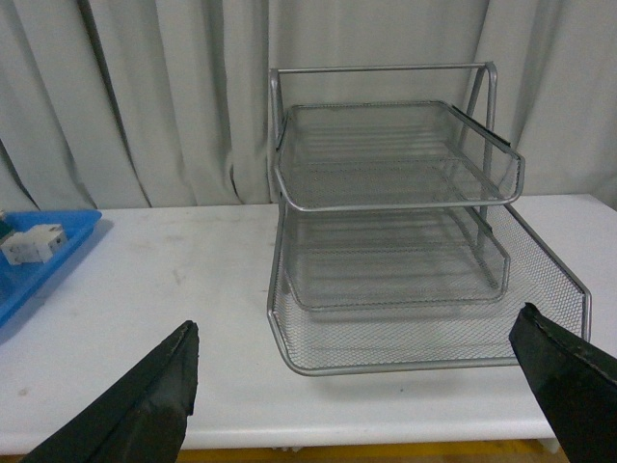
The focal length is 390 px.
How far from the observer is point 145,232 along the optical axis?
0.647m

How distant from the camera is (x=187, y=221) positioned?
677 millimetres

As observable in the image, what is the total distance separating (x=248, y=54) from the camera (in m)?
0.573

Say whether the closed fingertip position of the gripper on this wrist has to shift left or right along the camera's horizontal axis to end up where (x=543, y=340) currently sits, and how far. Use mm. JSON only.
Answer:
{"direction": "right", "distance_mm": 45}

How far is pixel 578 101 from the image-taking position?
0.595 m

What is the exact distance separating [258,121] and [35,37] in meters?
0.329

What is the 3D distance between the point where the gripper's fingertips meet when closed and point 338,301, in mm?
398

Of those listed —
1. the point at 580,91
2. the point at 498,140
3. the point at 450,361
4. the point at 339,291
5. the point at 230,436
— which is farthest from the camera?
the point at 580,91

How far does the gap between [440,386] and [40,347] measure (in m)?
0.447

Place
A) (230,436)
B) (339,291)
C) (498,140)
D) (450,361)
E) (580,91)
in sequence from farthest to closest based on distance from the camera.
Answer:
1. (580,91)
2. (339,291)
3. (498,140)
4. (230,436)
5. (450,361)

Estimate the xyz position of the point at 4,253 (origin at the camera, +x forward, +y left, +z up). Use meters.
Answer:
(0.596, 0.477, -0.027)

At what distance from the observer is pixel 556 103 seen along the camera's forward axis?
0.597 m

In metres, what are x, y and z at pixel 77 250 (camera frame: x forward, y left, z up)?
(0.610, 0.370, -0.023)

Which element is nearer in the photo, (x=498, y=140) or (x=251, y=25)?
(x=498, y=140)

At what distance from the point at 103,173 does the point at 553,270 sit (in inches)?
26.46

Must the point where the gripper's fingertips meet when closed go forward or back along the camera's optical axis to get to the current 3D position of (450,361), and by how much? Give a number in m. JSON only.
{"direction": "forward", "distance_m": 0.189}

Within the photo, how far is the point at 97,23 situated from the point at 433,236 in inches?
22.62

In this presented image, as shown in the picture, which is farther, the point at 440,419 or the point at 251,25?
the point at 251,25

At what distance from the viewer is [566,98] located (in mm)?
592

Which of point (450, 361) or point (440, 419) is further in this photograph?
point (440, 419)

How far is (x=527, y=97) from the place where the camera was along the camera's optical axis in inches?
24.54

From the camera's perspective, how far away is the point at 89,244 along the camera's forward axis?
624mm

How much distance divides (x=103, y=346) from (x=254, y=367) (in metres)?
0.182

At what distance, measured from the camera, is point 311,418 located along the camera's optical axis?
0.355 m

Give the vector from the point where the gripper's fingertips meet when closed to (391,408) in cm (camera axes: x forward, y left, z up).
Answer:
(26.1, -7.1, -14.0)

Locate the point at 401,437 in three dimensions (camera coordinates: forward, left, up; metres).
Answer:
(0.344, -0.084, -0.182)

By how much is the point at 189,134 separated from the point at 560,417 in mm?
647
